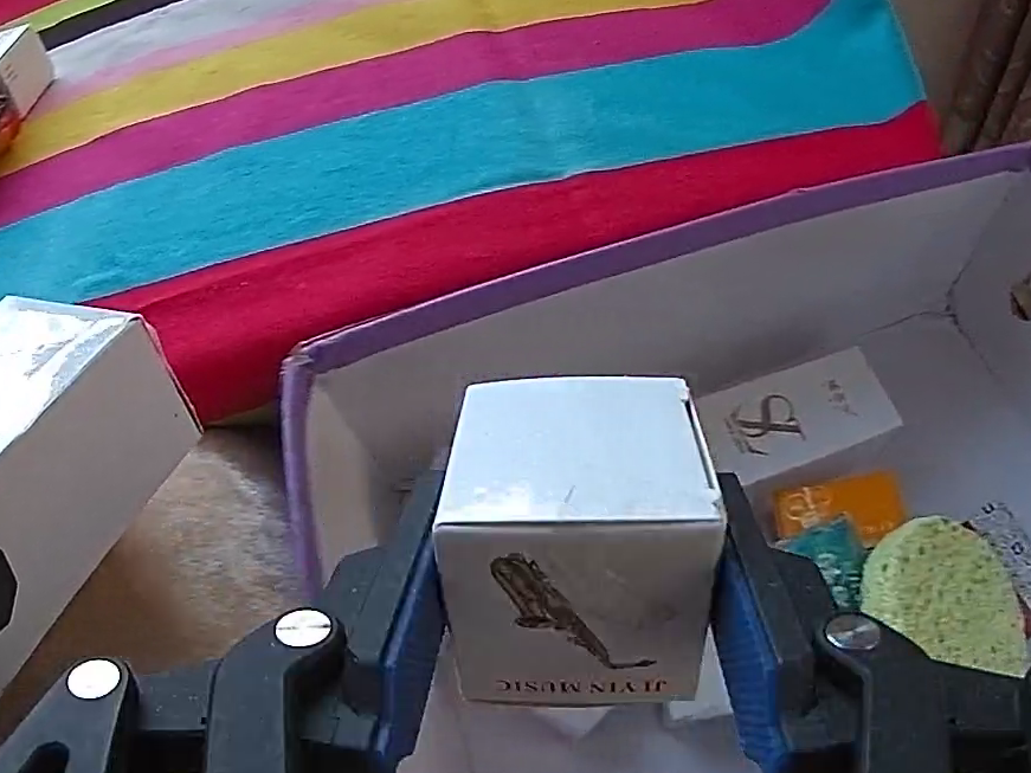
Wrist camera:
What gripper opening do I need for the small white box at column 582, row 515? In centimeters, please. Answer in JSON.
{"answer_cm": 4}

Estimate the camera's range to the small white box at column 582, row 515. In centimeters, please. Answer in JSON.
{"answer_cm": 9}

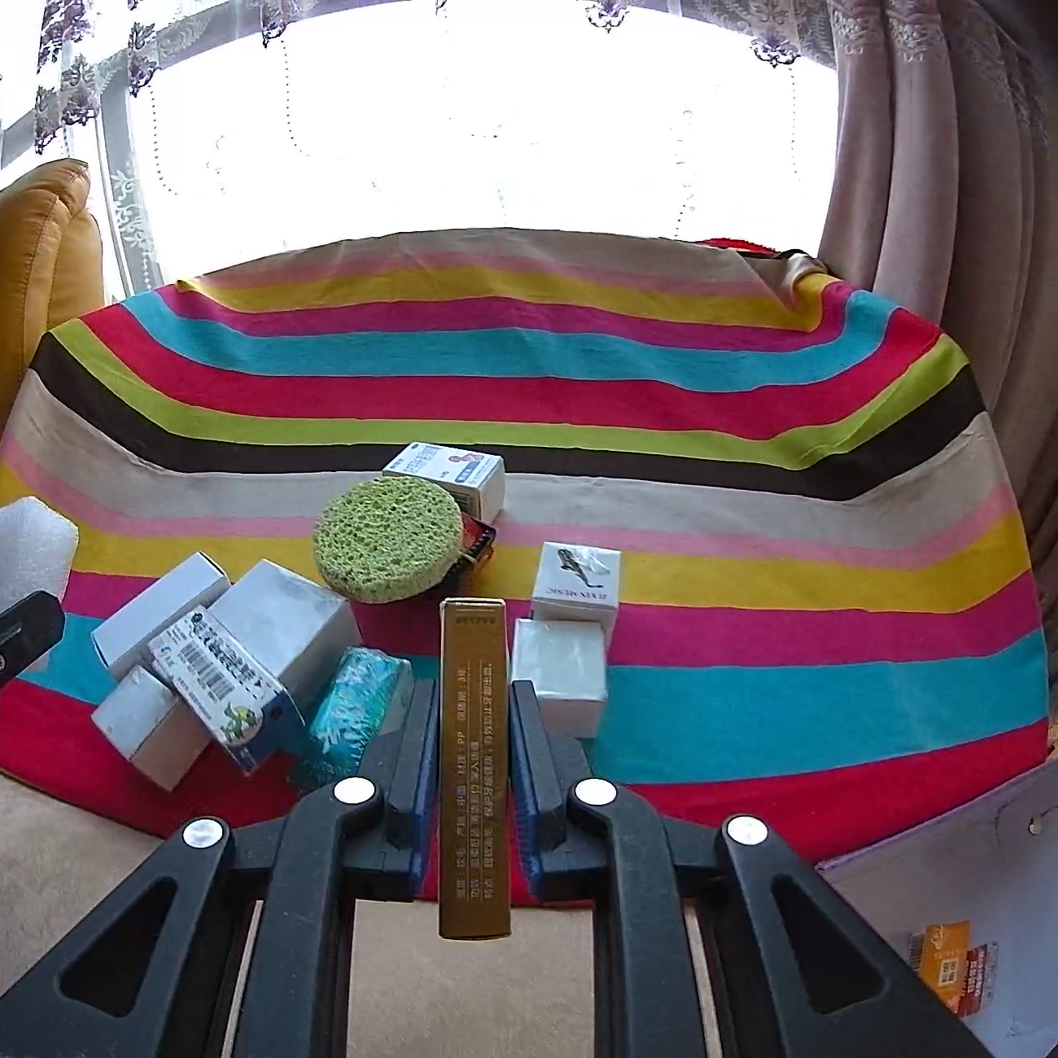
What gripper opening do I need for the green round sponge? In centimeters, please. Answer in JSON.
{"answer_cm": 7}

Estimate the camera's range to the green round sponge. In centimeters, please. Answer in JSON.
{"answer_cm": 25}

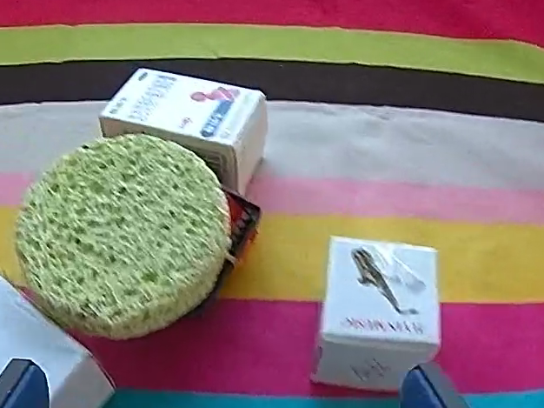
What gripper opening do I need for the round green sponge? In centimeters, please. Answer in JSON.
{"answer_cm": 8}

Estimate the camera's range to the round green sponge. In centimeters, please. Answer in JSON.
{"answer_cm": 18}

